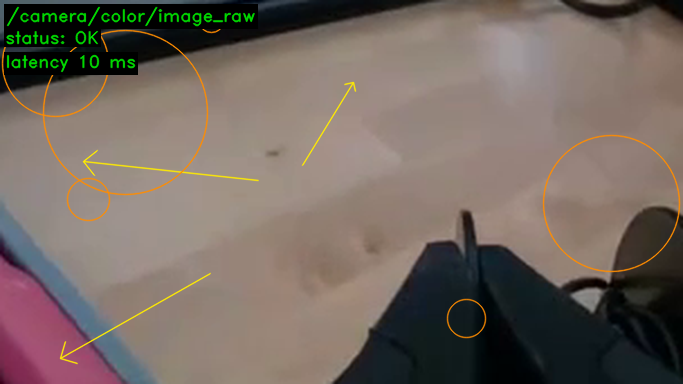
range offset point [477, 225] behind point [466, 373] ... 275 millimetres
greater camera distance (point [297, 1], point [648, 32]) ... Point [648, 32]
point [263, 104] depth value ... 381 millimetres
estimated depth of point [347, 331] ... 284 millimetres
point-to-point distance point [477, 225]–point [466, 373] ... 280 millimetres
